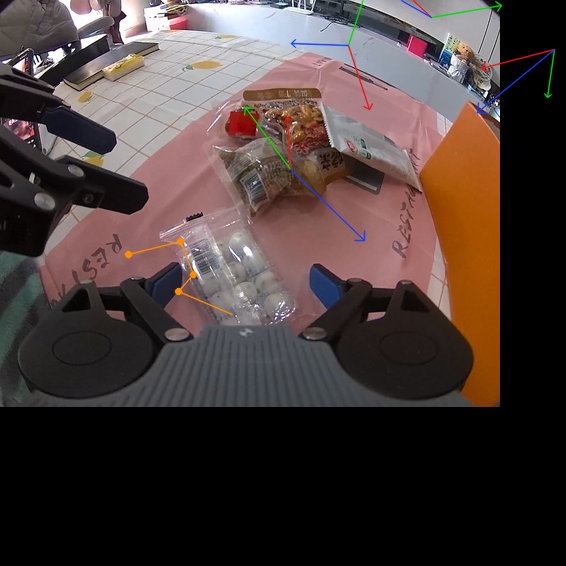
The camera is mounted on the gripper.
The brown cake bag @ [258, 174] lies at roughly 16.8 cm from the camera.
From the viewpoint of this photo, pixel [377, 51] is 106.1 cm away.
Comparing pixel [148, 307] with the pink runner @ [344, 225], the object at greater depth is the pink runner @ [344, 225].
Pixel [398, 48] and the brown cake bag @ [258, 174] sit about 158.8 cm from each other.
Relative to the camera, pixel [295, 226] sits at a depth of 18.5 cm.
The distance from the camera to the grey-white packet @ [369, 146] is 19.6 cm.
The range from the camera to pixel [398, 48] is 97.3 cm.
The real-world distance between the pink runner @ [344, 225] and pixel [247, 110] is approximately 13.5 cm.
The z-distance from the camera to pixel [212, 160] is 22.0 cm.
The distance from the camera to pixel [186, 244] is 16.4 cm.
